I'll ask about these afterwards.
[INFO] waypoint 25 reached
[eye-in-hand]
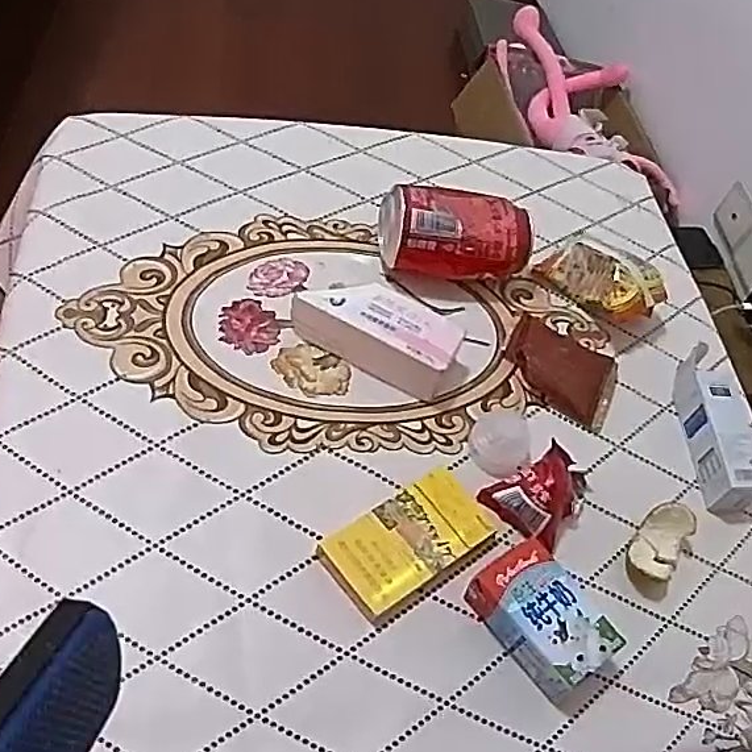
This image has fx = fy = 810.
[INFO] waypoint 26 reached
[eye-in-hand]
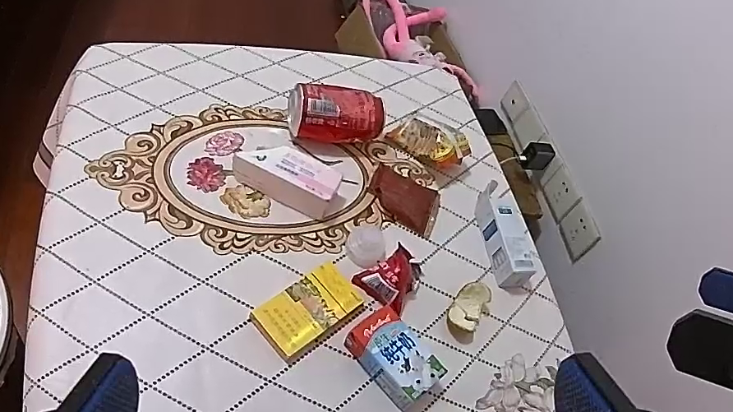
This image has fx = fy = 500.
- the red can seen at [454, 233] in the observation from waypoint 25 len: 11.7cm
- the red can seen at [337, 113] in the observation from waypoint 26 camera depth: 57.2cm
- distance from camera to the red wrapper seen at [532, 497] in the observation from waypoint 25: 49.5cm
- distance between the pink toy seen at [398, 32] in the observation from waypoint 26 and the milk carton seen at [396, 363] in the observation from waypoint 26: 109.7cm
